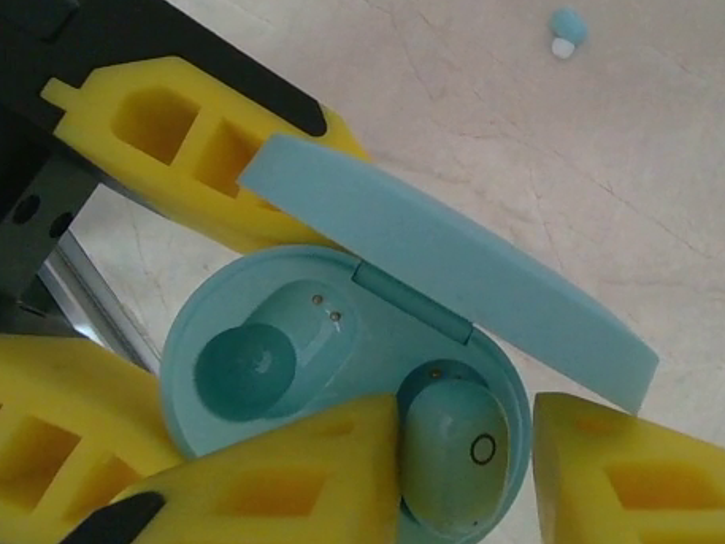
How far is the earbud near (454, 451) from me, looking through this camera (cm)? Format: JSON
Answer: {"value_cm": 8}
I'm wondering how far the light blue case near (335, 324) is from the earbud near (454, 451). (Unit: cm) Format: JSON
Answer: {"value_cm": 3}
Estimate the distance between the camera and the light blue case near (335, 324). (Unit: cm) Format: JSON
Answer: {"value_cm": 10}
